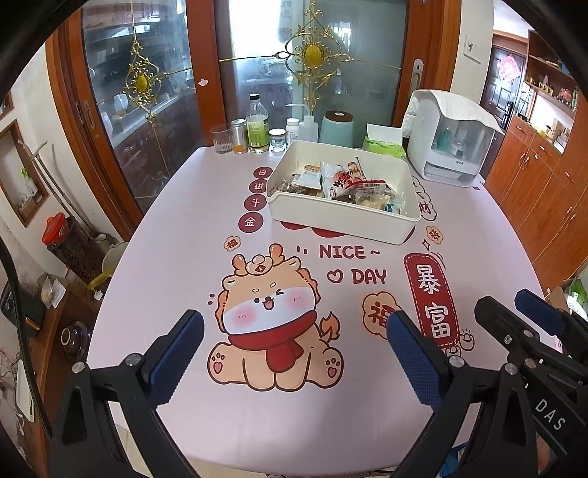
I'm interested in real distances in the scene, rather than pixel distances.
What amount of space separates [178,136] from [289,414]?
3.178 ft

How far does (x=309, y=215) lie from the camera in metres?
0.443

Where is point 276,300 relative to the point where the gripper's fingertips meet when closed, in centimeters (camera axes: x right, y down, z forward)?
(-2.6, 5.1, 24.0)

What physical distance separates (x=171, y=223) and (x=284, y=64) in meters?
0.581

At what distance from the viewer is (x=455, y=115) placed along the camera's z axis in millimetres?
409

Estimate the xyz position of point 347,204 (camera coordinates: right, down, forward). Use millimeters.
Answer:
(98, -81, 395)

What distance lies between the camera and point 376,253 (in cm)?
43.2

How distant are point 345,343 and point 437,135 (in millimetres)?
616

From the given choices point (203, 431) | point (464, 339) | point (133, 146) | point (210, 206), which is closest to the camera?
point (203, 431)

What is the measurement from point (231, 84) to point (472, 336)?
938 mm

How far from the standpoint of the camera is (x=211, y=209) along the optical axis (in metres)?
0.515

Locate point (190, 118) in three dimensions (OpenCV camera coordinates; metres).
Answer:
(-0.391, -0.500, 0.697)

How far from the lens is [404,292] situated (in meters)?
0.376

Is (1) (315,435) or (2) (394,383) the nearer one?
(1) (315,435)

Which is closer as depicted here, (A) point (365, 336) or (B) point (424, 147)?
(A) point (365, 336)

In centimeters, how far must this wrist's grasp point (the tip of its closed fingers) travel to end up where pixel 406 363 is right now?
7.2

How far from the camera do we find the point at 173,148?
798 mm

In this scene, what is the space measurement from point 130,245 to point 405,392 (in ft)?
2.097

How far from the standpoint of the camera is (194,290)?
0.379 m

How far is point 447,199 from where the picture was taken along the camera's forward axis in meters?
0.557

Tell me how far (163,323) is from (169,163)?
798 mm

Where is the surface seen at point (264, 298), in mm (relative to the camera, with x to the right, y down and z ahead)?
(-47, 83, 372)

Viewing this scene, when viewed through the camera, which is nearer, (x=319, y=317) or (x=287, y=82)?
(x=319, y=317)

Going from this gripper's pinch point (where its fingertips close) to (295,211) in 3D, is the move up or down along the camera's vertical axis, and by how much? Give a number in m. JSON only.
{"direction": "up", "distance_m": 0.109}

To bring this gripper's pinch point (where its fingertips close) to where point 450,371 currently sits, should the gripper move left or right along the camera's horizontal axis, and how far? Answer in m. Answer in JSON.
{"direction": "right", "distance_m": 0.057}

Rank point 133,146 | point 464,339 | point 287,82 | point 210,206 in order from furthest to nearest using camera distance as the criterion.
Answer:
point 133,146
point 287,82
point 210,206
point 464,339

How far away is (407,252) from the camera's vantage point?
43.4cm
